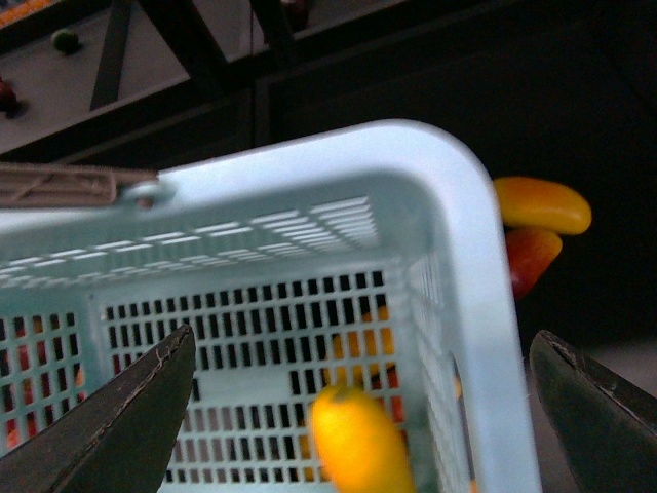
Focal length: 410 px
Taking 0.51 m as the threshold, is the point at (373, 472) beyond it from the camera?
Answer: no
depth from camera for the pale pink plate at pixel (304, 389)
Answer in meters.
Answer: I'd need a view that shows the pale pink plate, and this one doesn't.
